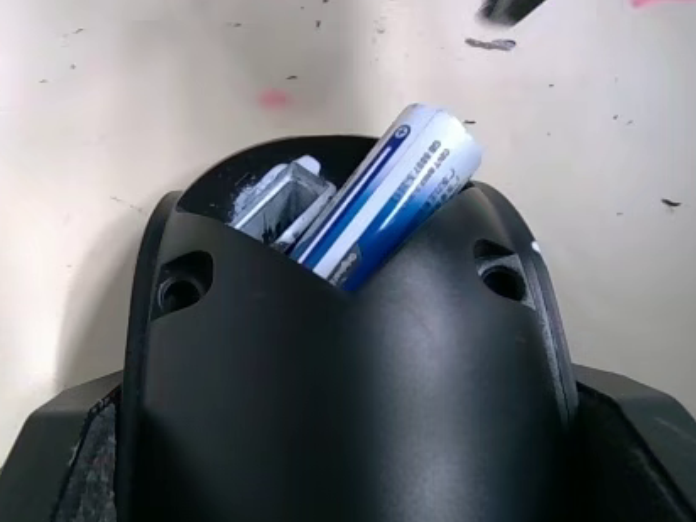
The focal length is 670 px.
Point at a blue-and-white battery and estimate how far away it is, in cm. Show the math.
Pixel: (428, 156)
Opposite edges: (355, 172), (418, 223)
Size in pixels = √((418 - 355)² + (223 - 172)²) = 81 px
Real size ≈ 1.2 cm
Depth = focal length × real size / size in pixels = 670 × 1.2 / 81 = 9.9 cm
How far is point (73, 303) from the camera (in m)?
0.112
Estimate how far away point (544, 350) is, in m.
0.084
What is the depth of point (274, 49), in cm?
13.7
